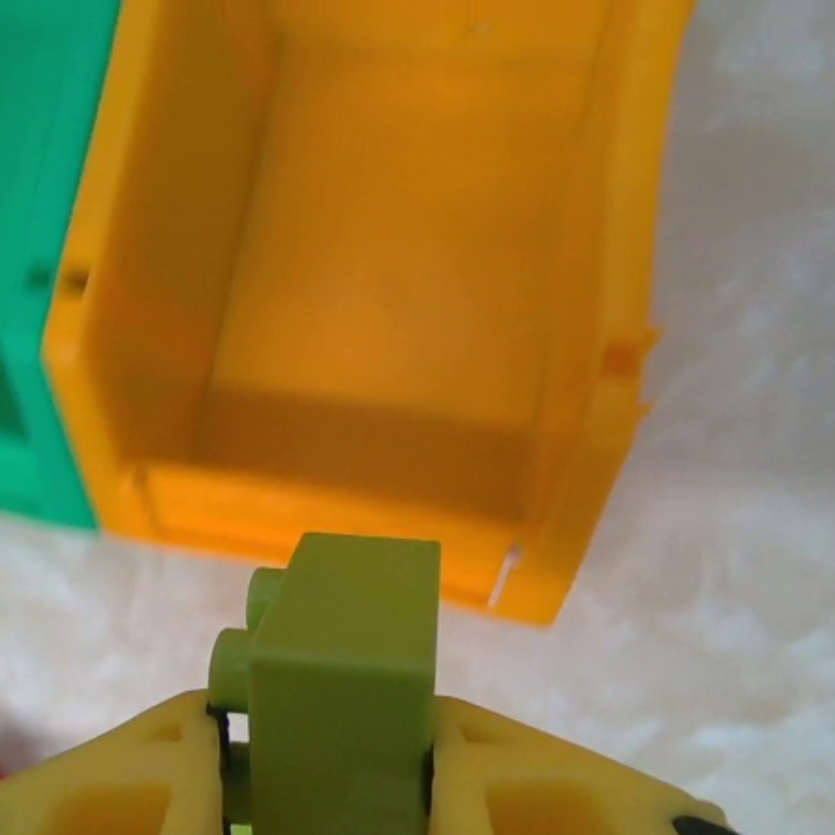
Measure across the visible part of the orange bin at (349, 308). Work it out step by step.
Physical span ≈ 11.9 cm
Opposite edges: (71, 223), (646, 316)
Span in the image = sqrt((646 - 71)^2 + (316 - 223)^2) = 582 px
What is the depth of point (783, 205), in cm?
21.0
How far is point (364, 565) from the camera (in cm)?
9.7
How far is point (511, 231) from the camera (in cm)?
22.0
